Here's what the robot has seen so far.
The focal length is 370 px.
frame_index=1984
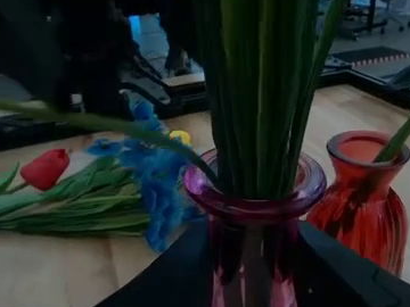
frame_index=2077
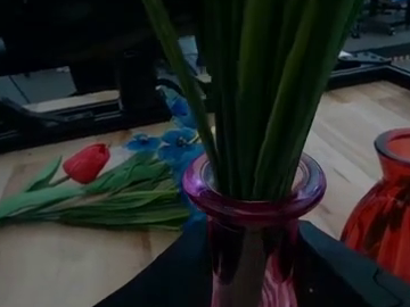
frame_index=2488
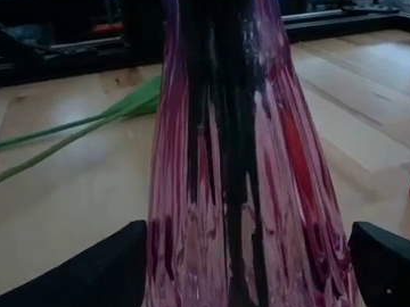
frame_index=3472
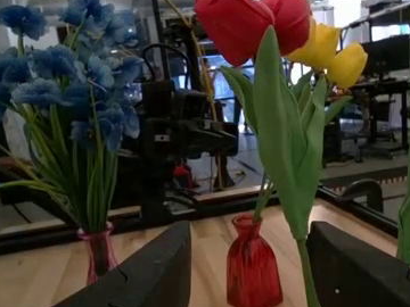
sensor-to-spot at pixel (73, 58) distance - 0.28 m.
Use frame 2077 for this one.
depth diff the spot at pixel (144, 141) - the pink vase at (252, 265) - 0.29 m.
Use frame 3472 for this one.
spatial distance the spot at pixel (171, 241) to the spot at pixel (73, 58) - 0.23 m.
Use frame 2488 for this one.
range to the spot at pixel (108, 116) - 0.31 m.
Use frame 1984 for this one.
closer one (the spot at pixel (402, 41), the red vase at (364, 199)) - The red vase at (364, 199).
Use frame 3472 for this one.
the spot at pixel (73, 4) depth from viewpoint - 0.31 m.
